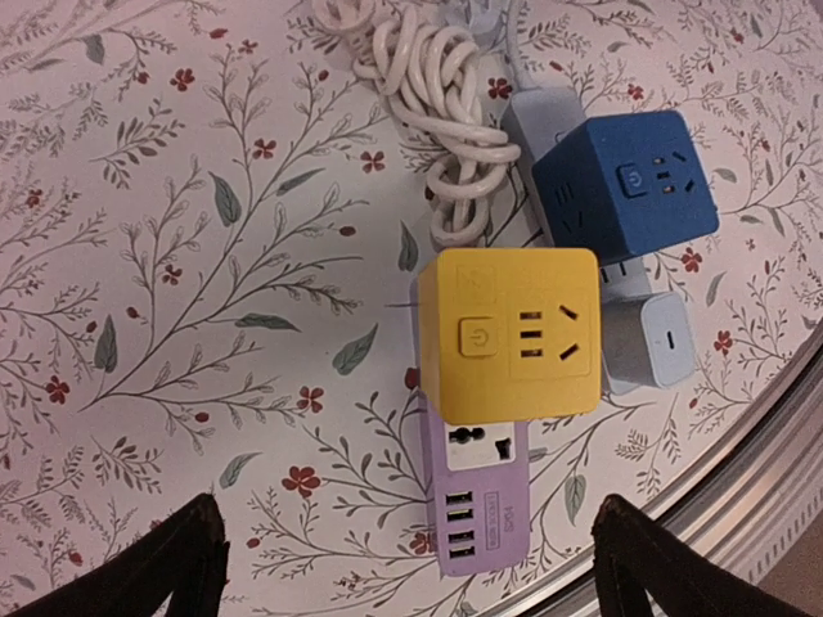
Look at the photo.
To bring the purple power strip to the dark blue cube socket, is the motion to the right or to the left in the image? Return JSON.
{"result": "right"}
Would the fingertips undershoot the level of the dark blue cube socket were the gripper moved 0.041 meters forward along its axis? Return JSON.
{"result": true}
What direction should the gripper shift laterally to get farther from the yellow plug cube seen at (509, 315)? Return JSON.
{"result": "left"}
